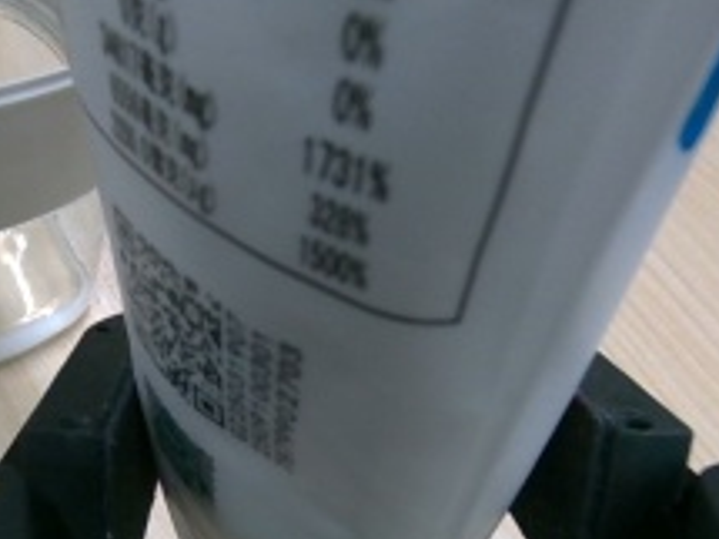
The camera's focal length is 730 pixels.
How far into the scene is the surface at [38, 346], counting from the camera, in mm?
~198 millimeters
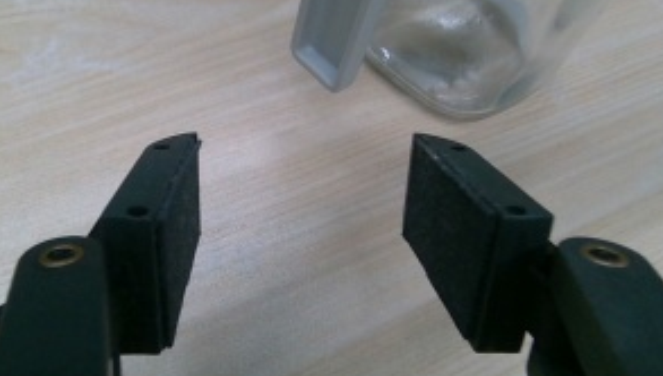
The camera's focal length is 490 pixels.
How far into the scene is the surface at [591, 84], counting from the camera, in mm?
~201 millimeters
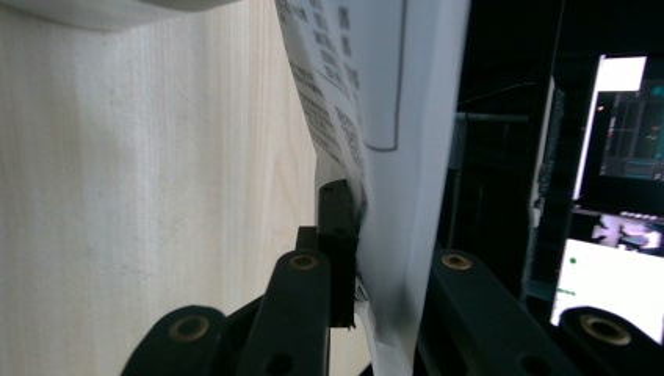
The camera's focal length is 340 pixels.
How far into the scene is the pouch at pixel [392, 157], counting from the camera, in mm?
~56 millimeters
